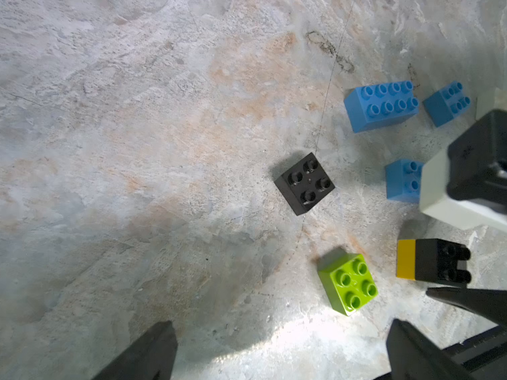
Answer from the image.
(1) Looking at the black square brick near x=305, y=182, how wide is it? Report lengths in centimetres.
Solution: 3.6 cm
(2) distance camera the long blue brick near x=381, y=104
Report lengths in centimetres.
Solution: 20.1 cm
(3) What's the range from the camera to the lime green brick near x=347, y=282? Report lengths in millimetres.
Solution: 160 mm
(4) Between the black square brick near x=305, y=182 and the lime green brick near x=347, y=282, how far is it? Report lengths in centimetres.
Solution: 7.3 cm
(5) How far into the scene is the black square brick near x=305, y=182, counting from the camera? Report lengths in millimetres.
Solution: 166 mm
